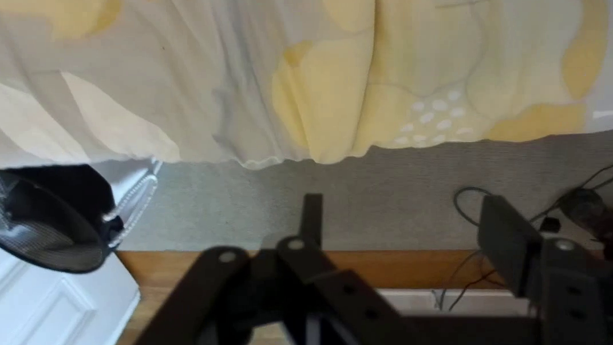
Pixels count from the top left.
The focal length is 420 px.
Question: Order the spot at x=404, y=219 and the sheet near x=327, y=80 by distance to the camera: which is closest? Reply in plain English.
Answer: Going with the sheet near x=327, y=80.

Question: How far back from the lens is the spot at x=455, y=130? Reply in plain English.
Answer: The camera is 49.1cm from the spot at x=455, y=130.

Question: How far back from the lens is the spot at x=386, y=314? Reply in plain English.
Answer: The depth is 8.6cm.

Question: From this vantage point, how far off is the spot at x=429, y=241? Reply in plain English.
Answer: Depth: 167.5cm.

